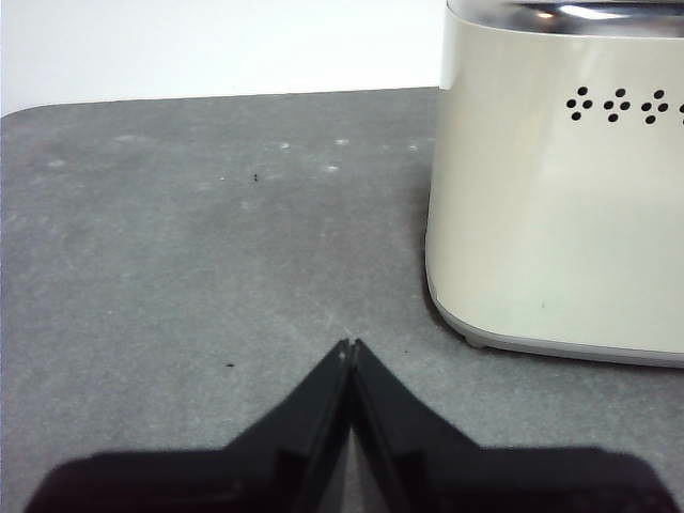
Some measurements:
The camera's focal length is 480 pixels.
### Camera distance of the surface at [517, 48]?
about 181 millimetres

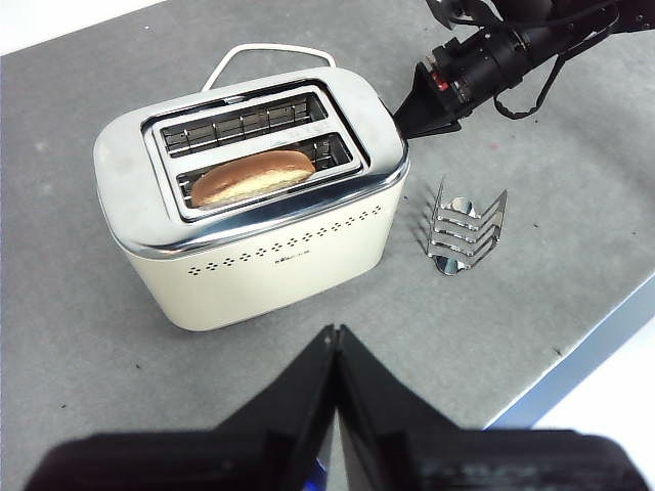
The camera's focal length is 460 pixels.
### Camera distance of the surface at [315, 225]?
about 370 millimetres

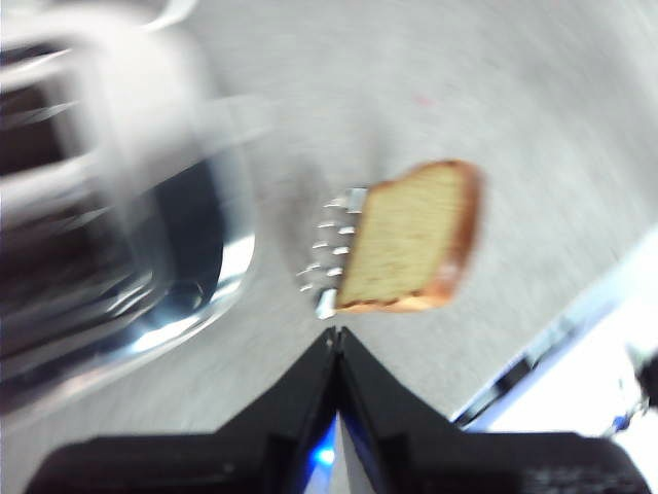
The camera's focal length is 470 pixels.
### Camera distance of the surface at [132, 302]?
about 188 millimetres

